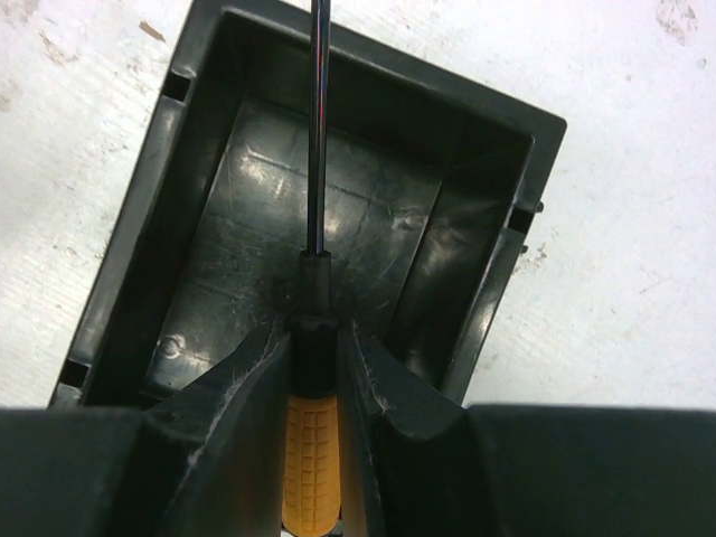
Of the screwdriver at (313, 291) and pixel (655, 162), the lower depth value goes to the screwdriver at (313, 291).
Of pixel (656, 82) and pixel (199, 184), the lower depth value goes to pixel (199, 184).
Of pixel (30, 269) and pixel (480, 234), the lower depth value goes to pixel (480, 234).
Of pixel (165, 162) and pixel (234, 359), the lower depth value goes to pixel (234, 359).
Straight-line distance, pixel (234, 359) to the screwdriver at (313, 291): 3.5 centimeters.
